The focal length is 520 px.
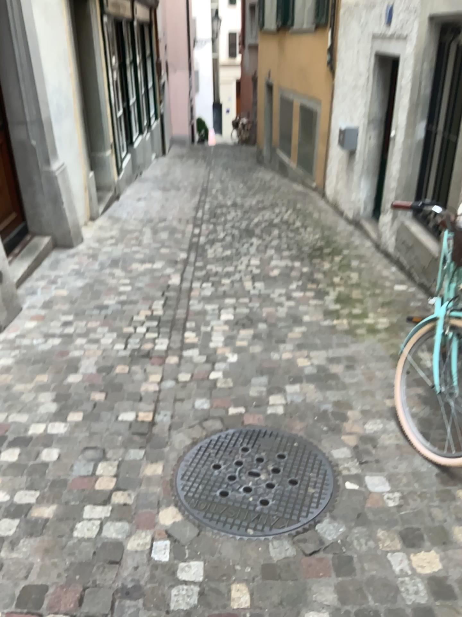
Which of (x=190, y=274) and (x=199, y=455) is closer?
(x=199, y=455)

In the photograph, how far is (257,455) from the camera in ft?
7.90

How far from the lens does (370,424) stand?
8.48 feet

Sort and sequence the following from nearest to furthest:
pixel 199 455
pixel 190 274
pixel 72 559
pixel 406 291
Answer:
1. pixel 72 559
2. pixel 199 455
3. pixel 406 291
4. pixel 190 274

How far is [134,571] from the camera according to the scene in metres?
1.81

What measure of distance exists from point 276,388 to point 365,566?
1249mm

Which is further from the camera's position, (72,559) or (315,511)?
(315,511)

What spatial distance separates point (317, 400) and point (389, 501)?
801 millimetres

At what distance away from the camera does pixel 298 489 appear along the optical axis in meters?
2.19

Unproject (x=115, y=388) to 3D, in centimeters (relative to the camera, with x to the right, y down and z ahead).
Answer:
(-65, 49, 294)

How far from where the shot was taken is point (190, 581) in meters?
1.76

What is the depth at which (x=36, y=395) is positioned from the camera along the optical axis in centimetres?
286

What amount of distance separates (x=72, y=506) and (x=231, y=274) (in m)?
2.97

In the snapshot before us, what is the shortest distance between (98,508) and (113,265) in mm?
3185

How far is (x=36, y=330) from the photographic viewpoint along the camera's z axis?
11.9 ft

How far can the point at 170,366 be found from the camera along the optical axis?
125 inches

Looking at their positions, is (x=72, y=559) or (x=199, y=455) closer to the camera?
(x=72, y=559)

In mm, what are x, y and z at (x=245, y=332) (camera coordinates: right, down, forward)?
(108, 216, 3641)

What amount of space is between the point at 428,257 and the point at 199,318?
2.01m

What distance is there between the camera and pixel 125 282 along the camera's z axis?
15.0 feet

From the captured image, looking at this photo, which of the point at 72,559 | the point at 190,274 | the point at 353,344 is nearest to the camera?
the point at 72,559

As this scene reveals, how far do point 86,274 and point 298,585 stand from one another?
11.9 ft

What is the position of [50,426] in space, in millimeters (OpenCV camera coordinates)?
(-897, 623, 2596)
